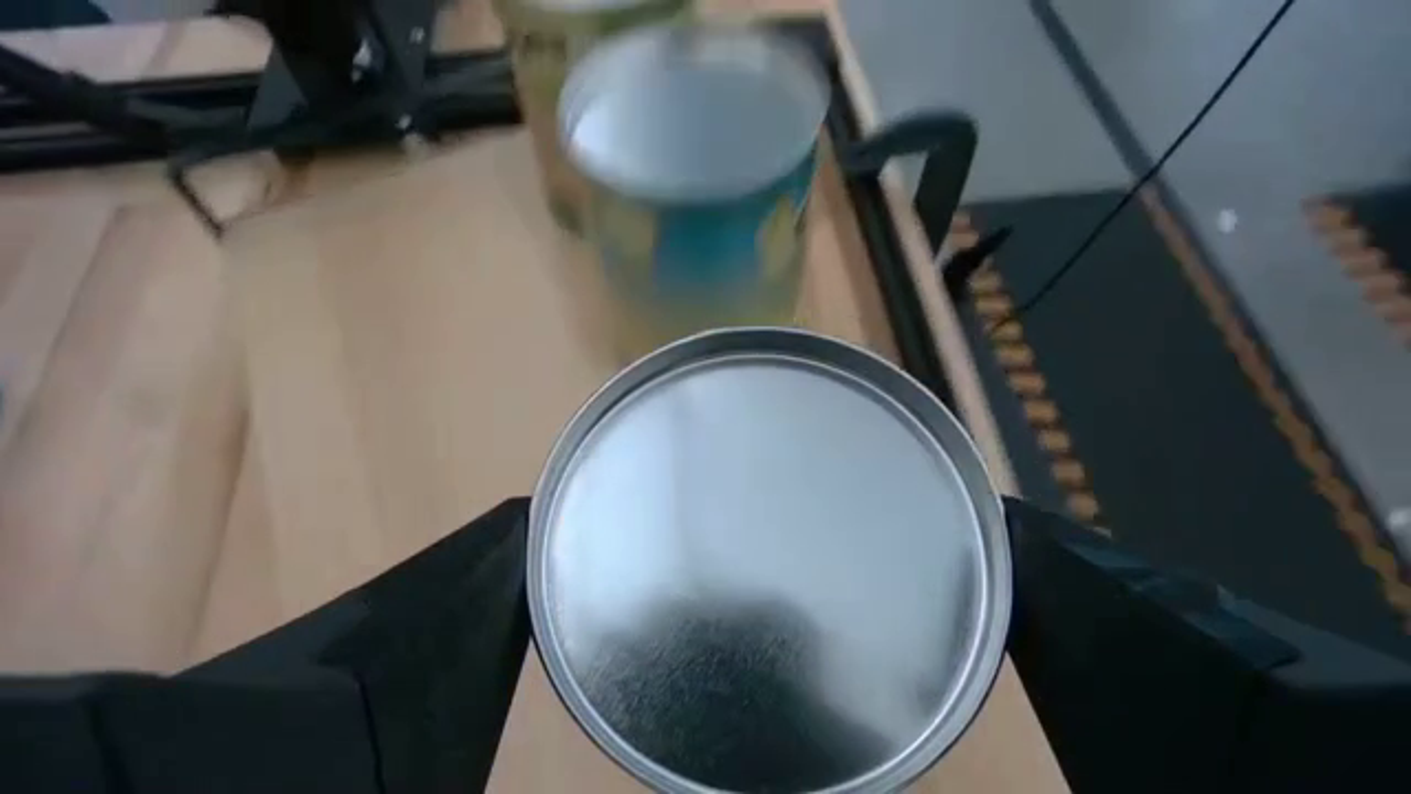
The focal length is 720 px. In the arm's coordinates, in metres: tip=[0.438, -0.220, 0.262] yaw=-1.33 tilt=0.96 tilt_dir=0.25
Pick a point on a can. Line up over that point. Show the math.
Can: at (772, 585)
Spot straight below the gripper: (766, 521)
Gap right in the picture ~ 0.000 m
Gap up in the picture ~ -0.011 m
Picture right, in the arm's axes = (cos(yaw), sin(yaw)) = (cos(-1.33), sin(-1.33)) = (0.238, -0.971)
Picture up, in the arm's axes = (-sin(yaw), cos(yaw)) = (0.971, 0.238)
Move = gap right * picture right + gap up * picture up = 0.000 * (0.238, -0.971) + (-0.011) * (0.971, 0.238) = (-0.011, -0.003) m
New position = tip + move = (0.438, -0.220) + (-0.011, -0.003) = (0.427, -0.223) m
Distance to move = sqrt((-0.011)**2 + (-0.003)**2) = 0.011 m
Lined up already (within 0.02 m)? 0.011 < 0.02, so yes
